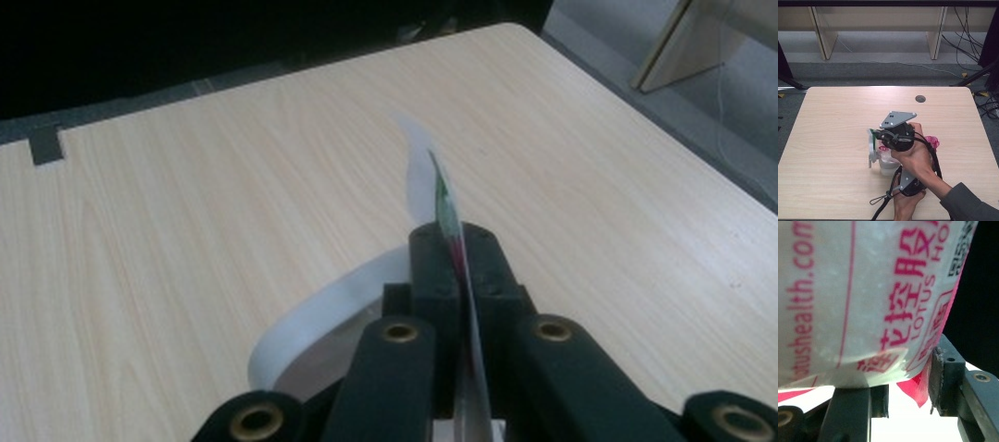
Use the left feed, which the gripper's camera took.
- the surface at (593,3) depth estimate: 78.7 in.
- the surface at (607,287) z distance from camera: 13.4 in.
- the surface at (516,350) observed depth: 2.6 in.
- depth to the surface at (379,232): 14.0 in.
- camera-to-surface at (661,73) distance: 62.2 in.
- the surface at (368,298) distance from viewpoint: 3.8 in.
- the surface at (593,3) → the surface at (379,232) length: 84.2 in.
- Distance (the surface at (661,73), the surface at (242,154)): 66.6 in.
